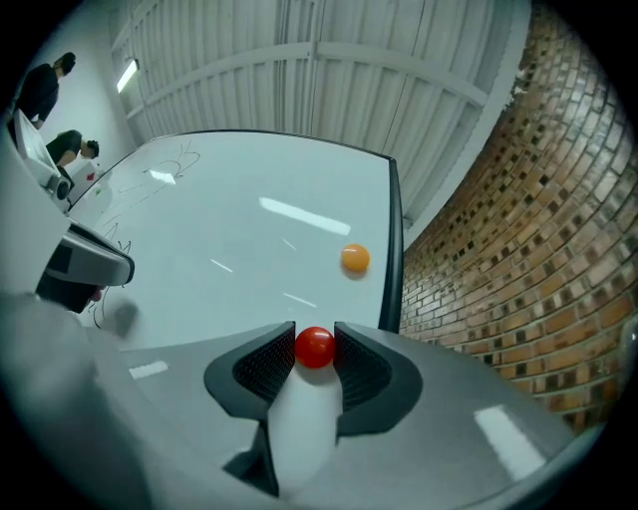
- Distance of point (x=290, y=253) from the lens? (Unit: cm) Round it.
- 15 centimetres
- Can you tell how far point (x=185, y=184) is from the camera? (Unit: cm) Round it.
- 21 centimetres
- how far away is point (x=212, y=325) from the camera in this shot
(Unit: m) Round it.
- 0.12 metres
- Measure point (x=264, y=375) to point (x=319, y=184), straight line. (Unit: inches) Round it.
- 9 inches
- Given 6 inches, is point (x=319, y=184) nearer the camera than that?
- no
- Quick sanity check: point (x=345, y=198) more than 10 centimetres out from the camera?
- yes
